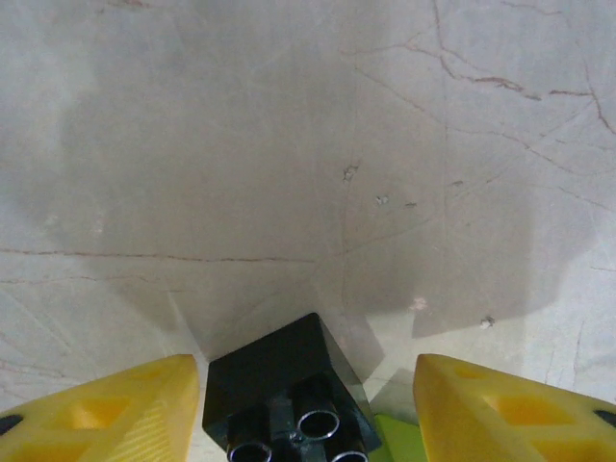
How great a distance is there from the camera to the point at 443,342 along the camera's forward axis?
0.105m

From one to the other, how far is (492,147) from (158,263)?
3.08 inches

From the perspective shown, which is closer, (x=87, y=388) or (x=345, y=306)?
(x=87, y=388)

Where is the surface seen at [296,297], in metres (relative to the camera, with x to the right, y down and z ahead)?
(-0.001, 0.016, 0.092)

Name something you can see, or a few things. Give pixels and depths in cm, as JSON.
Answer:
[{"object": "black lego", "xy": [285, 390], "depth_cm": 7.8}]

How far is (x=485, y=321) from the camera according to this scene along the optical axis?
0.342ft

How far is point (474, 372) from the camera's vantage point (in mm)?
78

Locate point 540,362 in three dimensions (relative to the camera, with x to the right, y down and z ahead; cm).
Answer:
(7.3, 4.0, 11.4)

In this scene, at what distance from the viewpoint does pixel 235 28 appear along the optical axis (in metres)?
0.067

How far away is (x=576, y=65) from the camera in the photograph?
0.255 ft

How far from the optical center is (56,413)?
0.211 feet

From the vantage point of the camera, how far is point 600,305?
4.24 inches

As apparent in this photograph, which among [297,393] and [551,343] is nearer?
[297,393]

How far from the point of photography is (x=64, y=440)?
5.7 cm

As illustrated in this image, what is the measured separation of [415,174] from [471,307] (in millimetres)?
43

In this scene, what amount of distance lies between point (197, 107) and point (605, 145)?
91mm
